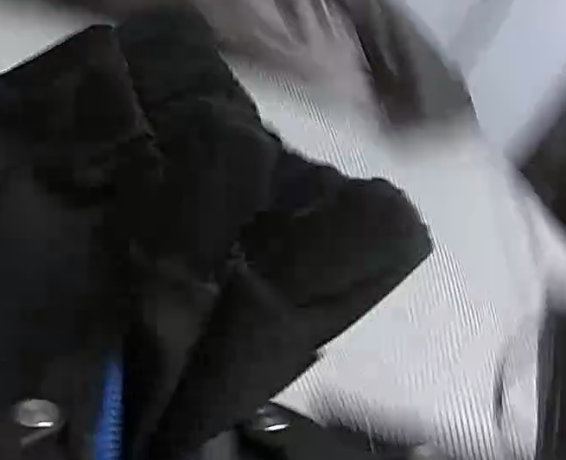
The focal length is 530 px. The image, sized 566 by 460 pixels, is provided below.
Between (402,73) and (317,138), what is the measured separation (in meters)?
0.275

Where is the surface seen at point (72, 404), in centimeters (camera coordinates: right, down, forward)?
(-3.4, 3.0, 8.0)

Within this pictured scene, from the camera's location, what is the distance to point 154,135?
0.164 m

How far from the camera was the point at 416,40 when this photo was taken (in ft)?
2.961

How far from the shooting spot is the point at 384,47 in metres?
0.869

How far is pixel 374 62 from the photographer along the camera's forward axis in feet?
2.848

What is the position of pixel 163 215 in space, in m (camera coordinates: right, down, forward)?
(-0.034, -0.004, 0.149)

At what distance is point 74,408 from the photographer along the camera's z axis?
0.261ft

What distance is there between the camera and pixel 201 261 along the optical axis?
0.144 metres

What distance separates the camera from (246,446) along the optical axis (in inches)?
3.31

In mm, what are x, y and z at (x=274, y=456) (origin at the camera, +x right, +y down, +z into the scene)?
(0, 36, 80)

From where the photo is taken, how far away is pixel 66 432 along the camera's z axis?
7.4 centimetres

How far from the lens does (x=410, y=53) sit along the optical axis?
88.5cm
